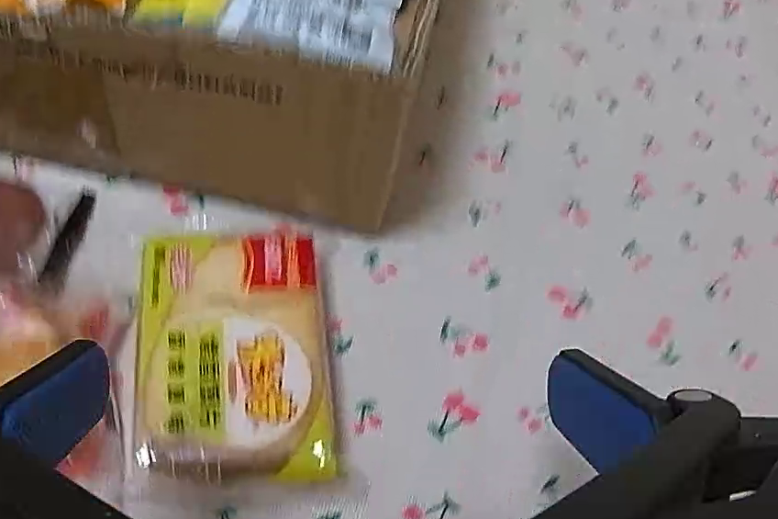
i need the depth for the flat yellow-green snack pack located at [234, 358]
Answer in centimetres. 19.6 cm
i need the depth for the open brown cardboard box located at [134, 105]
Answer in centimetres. 22.0 cm
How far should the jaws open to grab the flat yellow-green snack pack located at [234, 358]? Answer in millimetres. 57 mm
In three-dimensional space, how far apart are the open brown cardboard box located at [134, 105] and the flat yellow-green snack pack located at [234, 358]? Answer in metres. 0.090 m
